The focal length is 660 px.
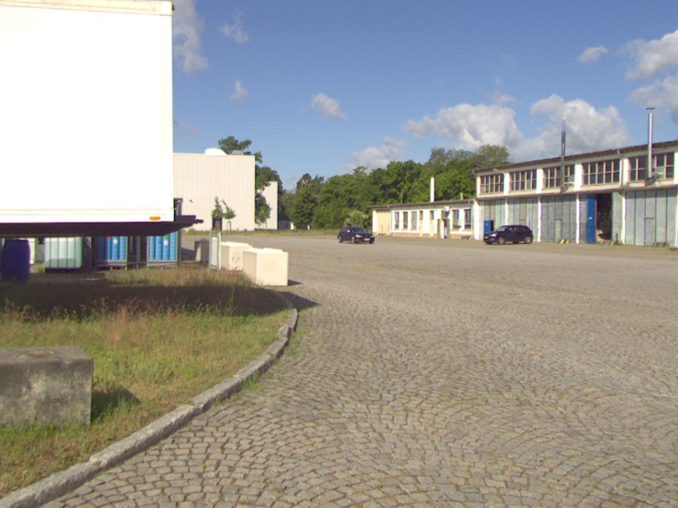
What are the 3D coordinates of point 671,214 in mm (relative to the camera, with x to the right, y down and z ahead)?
(23568, -2778, 50444)

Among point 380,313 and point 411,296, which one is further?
point 411,296

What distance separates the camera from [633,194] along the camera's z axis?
5370cm

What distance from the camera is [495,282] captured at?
61.1ft

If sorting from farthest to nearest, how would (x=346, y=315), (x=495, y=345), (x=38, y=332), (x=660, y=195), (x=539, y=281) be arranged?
(x=660, y=195) > (x=539, y=281) > (x=346, y=315) > (x=495, y=345) > (x=38, y=332)

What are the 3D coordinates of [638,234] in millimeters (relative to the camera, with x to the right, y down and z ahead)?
(22506, -1534, 53232)

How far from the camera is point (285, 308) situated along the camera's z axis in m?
10.5

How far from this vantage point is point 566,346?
852 cm

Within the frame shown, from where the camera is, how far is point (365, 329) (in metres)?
9.34

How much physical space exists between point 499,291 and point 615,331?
6309mm

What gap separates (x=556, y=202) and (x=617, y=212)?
8.16 m

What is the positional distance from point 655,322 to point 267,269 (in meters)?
8.35

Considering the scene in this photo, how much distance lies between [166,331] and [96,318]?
0.93 m

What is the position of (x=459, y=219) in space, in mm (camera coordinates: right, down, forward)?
(13100, -3707, 74950)

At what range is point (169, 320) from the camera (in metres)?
8.09

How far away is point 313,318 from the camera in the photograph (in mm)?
10215

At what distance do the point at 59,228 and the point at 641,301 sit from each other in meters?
11.6

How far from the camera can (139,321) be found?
817 cm

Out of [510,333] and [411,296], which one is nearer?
[510,333]

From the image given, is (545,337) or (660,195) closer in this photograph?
(545,337)

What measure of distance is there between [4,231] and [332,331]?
14.2 feet

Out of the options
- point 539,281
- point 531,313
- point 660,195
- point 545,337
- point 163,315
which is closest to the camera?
point 163,315

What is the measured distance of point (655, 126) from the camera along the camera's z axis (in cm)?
5023
